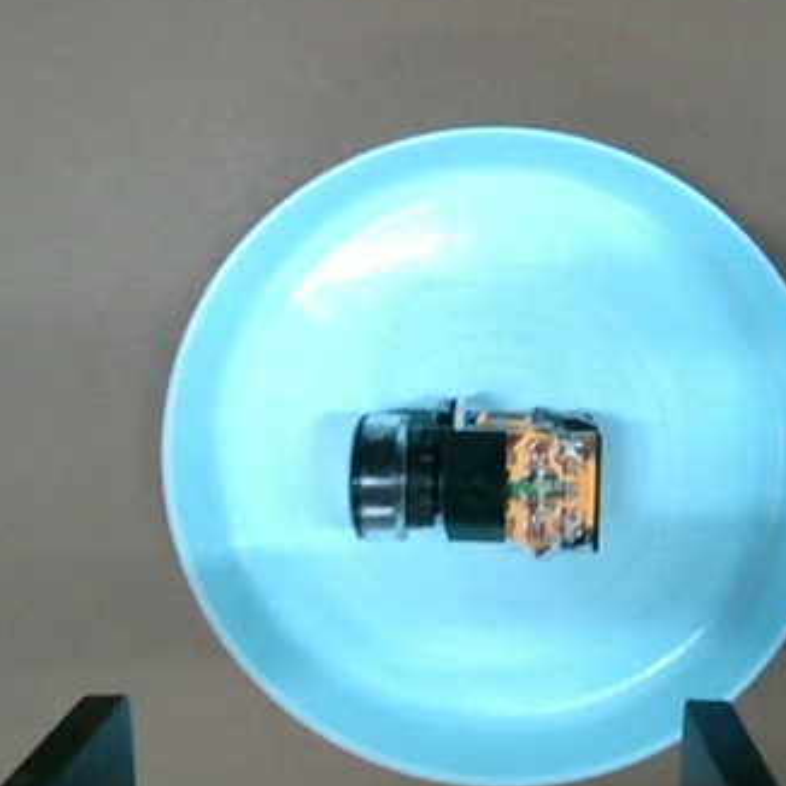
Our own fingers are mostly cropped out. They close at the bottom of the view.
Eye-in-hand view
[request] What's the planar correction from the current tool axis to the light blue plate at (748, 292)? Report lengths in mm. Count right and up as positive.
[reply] 86, 83
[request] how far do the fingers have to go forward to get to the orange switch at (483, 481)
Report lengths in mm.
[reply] 85
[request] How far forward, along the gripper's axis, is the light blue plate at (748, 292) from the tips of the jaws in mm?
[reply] 94
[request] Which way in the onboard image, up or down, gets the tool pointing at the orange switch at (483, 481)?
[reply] up
